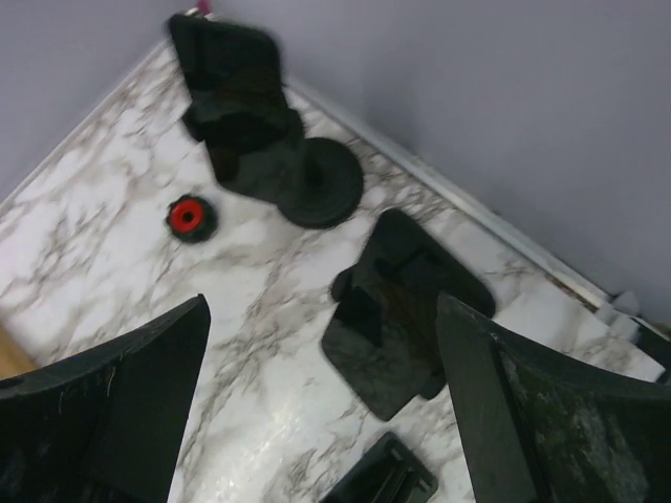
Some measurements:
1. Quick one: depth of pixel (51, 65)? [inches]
19.2 inches, roughly.
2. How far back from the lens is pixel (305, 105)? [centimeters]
Maybe 51.8 centimeters.
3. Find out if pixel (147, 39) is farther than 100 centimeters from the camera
Nope.
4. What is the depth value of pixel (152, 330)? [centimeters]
It's 11.0 centimeters away.
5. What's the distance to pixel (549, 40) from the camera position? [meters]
It's about 0.264 meters away.
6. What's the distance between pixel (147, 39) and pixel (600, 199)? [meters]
~0.586 meters
